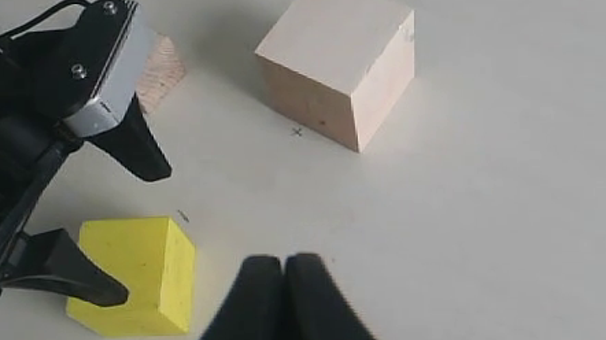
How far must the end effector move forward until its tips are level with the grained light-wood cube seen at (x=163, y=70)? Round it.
Approx. 16 inches.
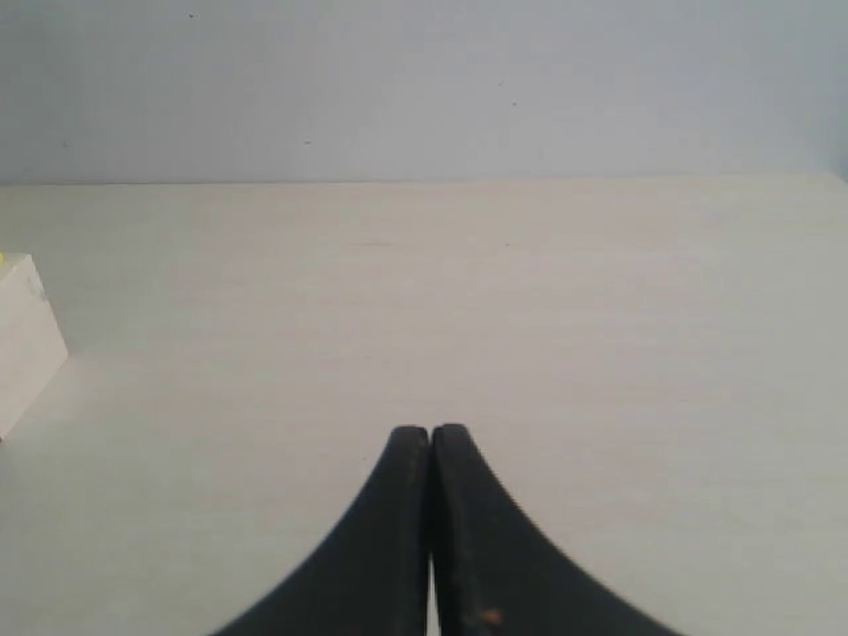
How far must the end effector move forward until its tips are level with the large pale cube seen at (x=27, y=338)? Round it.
Approx. 11 inches.
